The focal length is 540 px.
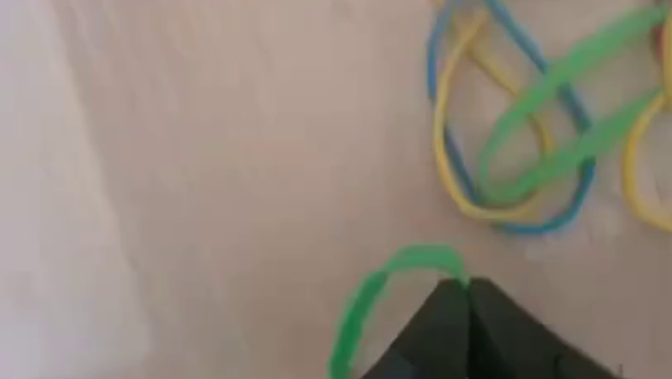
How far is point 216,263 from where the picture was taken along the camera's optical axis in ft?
0.445

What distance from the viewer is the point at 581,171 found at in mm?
119

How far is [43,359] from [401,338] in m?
0.109

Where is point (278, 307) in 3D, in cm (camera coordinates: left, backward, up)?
(1.4, -13.2, -2.9)

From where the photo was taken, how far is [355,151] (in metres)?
0.130

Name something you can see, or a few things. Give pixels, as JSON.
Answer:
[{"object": "green rubber band", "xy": [371, 311]}]

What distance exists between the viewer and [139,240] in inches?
5.48

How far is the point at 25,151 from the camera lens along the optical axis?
0.477ft

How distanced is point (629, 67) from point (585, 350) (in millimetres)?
67

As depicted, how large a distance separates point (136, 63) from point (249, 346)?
0.244ft

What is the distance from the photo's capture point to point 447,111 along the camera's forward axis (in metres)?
0.126

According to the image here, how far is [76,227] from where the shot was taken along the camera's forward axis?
0.467 ft

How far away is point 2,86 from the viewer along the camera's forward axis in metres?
0.147

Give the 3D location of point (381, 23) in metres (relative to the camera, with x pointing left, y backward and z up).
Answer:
(-0.011, -0.129, 0.039)

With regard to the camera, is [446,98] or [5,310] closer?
[446,98]

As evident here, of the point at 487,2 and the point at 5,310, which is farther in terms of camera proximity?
the point at 5,310

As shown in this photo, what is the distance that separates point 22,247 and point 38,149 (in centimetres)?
2.5
